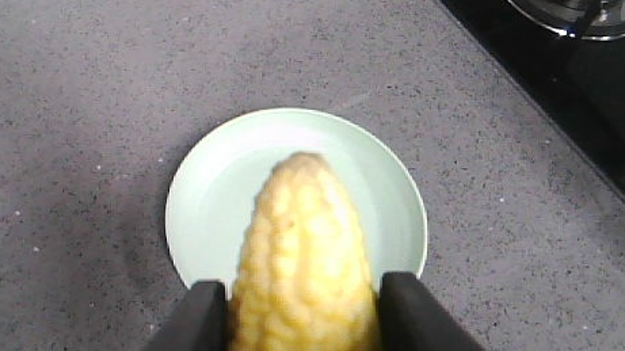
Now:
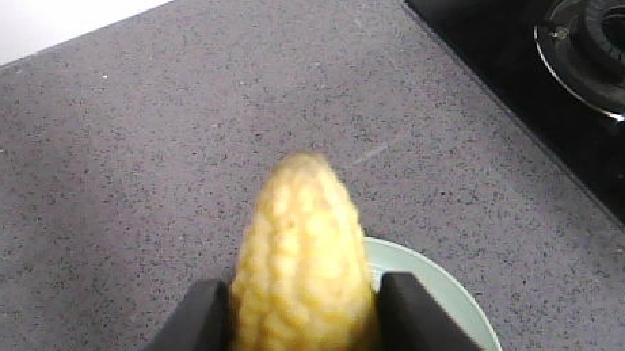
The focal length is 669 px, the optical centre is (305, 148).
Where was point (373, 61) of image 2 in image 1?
out of view
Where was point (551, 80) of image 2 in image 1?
[502, 0]
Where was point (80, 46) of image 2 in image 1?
out of view
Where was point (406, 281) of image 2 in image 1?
on the gripper
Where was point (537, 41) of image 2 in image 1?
out of view
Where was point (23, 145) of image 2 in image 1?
[11, 25]
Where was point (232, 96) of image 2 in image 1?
out of view
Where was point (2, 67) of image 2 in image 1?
out of view
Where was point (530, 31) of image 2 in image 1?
out of view
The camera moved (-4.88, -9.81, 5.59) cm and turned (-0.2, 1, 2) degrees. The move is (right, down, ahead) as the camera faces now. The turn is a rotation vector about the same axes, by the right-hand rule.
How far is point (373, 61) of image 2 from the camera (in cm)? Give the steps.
In image 1: out of view, so can't triangulate
Depth by eye ≈ 62.5 cm
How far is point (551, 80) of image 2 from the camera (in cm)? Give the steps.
In image 1: (502, 0)
Lens distortion: small
Corrected for the turn = (502, 0) rotated by (0.2, -1, -2) degrees = (484, -8)
Disparity in y = -8 − 80 = -88 px
Pixels from centre = -8 − 148 = -156 px
Depth = (focal length × move down − pixels from centre × move ahead) ÷ disparity = (669 × (-9.81) − (-156) × 5.59) ÷ (-88) = (-6562.89 − (-872.04)) ÷ (-88) = -5690.85 ÷ (-88) = 64.7 cm
